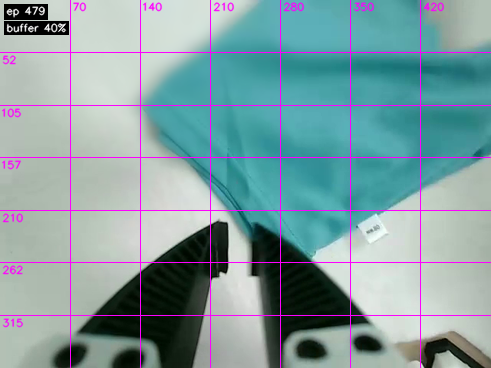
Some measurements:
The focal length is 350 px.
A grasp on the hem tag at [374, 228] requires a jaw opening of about 1.4 cm.
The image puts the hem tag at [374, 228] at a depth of 22.5 cm.
